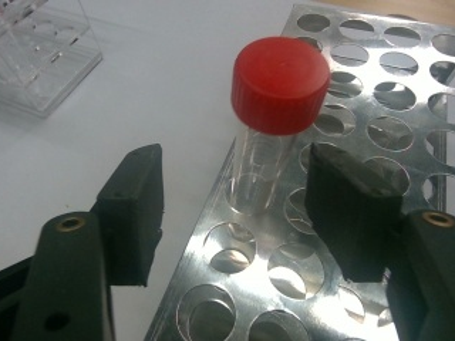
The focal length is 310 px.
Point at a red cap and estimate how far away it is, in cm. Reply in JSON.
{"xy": [280, 77], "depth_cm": 6.4}
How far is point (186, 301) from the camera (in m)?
0.100
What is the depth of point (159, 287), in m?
0.173
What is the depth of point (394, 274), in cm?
6.9
